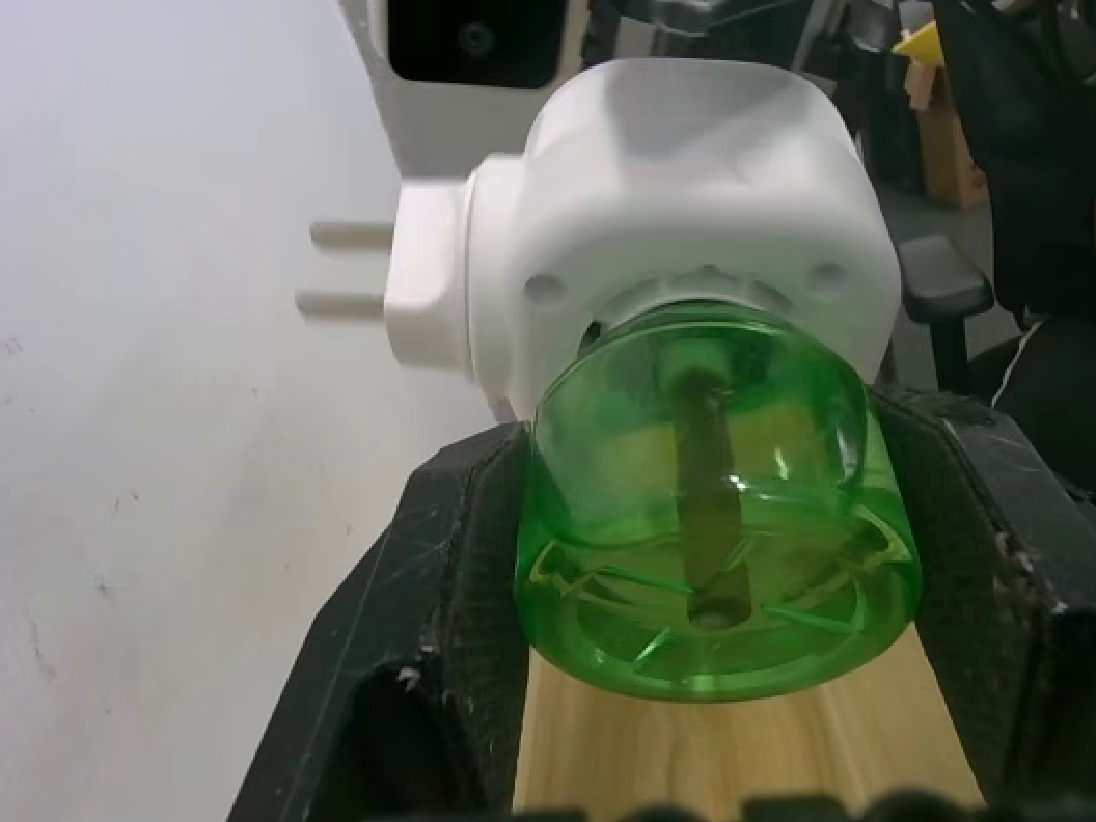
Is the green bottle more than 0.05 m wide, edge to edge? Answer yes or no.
no

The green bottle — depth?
0.082 m

